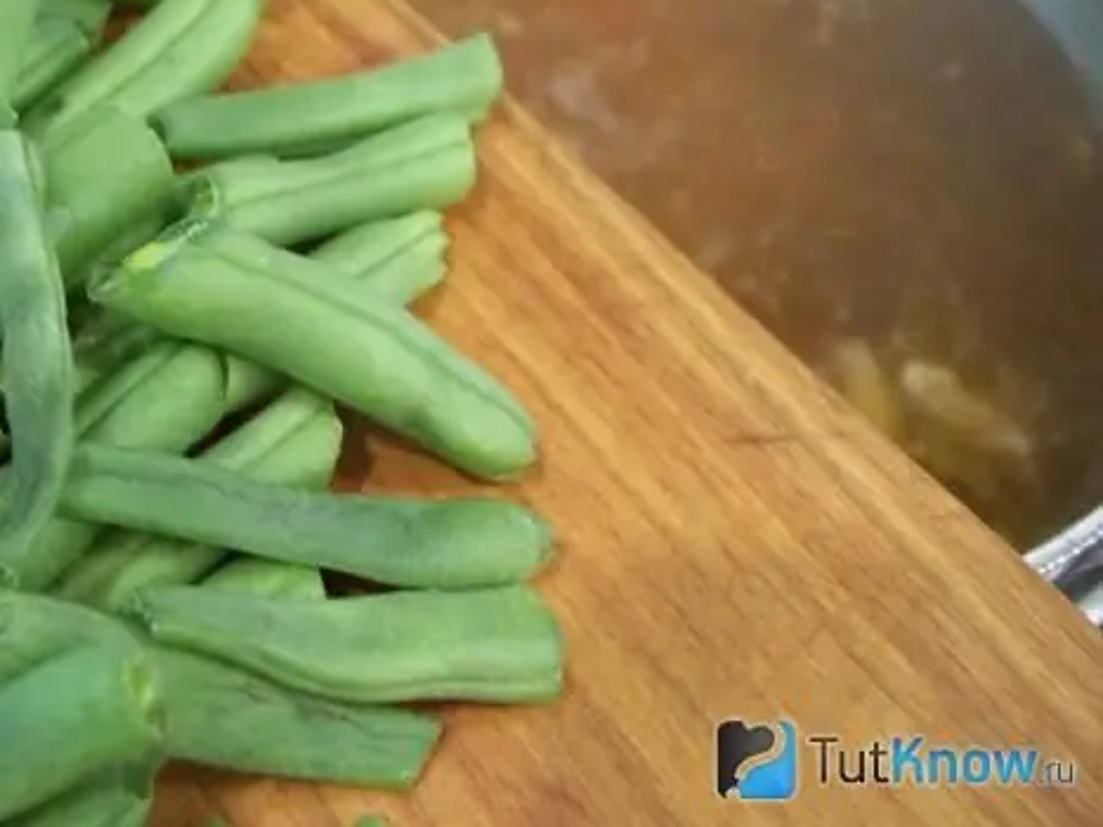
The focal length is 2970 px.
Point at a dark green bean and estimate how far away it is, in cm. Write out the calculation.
Pixel: (310, 523)
Edge pixels: (69, 485), (546, 556)
Size in pixels = √((546 - 69)² + (556 - 485)²) = 482 px
Physical size ≈ 4.5 cm
Distance from the camera = focal length × physical size / size in pixels = 2970 × 4.5 / 482 = 27.7 cm
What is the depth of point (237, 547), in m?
0.28
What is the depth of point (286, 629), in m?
0.27
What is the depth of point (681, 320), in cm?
31.0
